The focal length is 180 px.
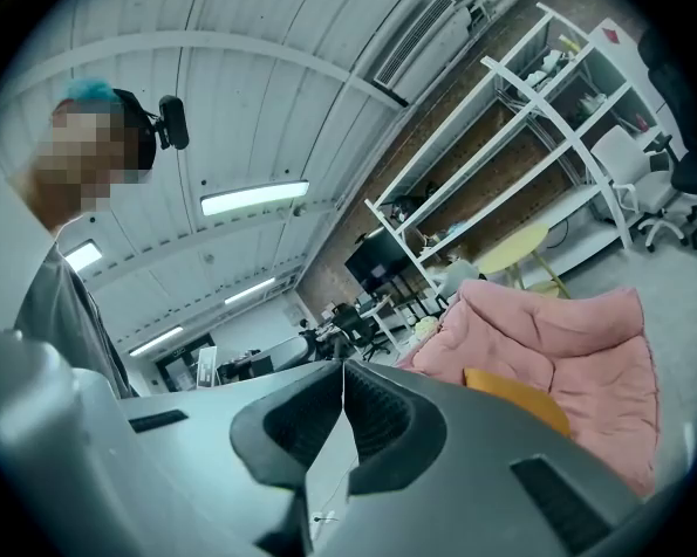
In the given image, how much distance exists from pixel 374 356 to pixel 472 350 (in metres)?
2.95

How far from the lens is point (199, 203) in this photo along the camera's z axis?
63.21 inches

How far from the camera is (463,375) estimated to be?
1.641ft

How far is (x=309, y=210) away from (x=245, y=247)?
1.41 metres

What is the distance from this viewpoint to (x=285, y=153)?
184.9cm

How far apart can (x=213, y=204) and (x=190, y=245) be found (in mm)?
924

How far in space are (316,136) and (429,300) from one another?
300.8 centimetres

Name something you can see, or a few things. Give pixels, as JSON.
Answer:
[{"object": "seat", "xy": [580, 337]}, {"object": "pillow", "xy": [518, 398]}]

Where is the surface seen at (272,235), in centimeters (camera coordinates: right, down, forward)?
(-151.5, -85.3, 331.2)

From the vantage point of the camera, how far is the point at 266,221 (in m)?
2.52

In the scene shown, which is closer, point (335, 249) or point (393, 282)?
point (393, 282)

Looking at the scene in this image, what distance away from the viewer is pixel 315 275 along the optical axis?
5.18m

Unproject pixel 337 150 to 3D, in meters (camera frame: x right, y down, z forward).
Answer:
(-0.153, -1.936, 2.327)

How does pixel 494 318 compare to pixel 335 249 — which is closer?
pixel 494 318

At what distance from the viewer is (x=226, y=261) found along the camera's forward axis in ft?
9.67

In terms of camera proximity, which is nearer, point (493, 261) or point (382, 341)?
point (493, 261)

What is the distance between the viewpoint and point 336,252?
13.566 ft

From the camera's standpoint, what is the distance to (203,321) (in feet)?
12.23
